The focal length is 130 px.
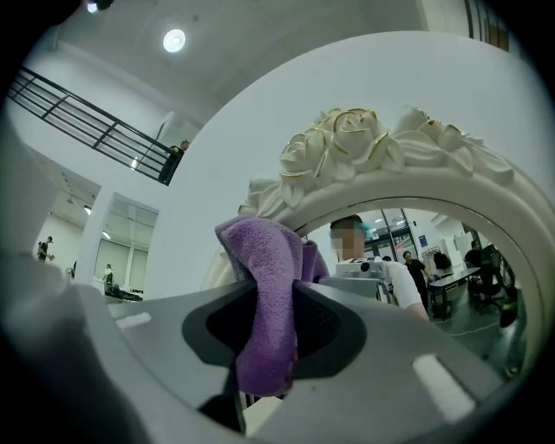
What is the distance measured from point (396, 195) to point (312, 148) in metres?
0.084

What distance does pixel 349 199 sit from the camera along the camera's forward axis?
0.107 metres

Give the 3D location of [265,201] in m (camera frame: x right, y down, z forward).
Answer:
(-0.011, -0.017, 0.133)

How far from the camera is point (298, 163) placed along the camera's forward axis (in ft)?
0.375

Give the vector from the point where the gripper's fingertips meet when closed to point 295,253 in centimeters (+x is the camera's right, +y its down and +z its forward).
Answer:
(2.3, -2.2, 0.6)

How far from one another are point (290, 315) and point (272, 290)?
25 millimetres

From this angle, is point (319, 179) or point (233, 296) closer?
point (233, 296)

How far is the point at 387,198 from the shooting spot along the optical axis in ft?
0.312

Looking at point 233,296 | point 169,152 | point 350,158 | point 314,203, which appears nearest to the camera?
point 233,296

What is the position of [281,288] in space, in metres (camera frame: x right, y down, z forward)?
(0.003, 0.054, 0.094)

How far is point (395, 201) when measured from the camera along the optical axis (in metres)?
0.094

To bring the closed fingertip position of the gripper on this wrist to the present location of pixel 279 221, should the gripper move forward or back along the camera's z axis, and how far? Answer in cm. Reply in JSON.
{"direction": "forward", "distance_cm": 2.4}

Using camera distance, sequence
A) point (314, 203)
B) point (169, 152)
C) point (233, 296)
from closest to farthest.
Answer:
point (233, 296)
point (314, 203)
point (169, 152)

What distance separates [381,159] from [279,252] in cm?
11.0

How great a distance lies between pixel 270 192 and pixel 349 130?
90mm

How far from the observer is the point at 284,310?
0.088 m

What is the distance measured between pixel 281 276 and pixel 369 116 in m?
0.147

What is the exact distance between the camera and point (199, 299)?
0.059m

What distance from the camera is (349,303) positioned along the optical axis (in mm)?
61

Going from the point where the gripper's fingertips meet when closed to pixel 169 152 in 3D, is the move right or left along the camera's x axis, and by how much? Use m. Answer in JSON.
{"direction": "left", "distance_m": 2.115}

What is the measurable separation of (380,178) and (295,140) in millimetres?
84

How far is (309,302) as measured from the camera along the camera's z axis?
0.248 feet

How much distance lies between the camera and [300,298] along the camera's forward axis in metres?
0.085

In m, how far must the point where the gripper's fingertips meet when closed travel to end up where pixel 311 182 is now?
0.093

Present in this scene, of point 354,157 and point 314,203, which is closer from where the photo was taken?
point 354,157

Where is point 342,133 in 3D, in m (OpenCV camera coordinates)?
(0.054, -0.070, 0.089)
